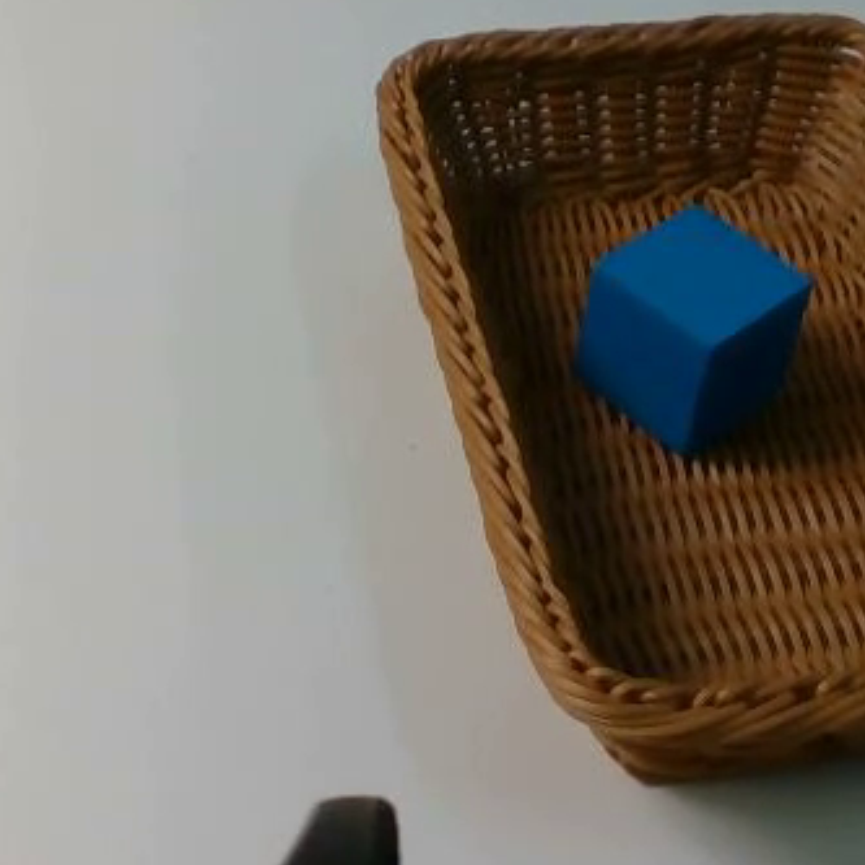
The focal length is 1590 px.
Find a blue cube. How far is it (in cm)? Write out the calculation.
Location: (687, 328)
Endpoints: (626, 414), (750, 238)
Size in pixels = √((750 - 626)² + (414 - 238)²) = 215 px
Real size ≈ 7.0 cm
Depth = focal length · real size / size in pixels = 1590 · 7.0 / 215 = 51.8 cm
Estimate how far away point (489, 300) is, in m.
0.57
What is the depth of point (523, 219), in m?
0.60
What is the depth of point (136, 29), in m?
0.69
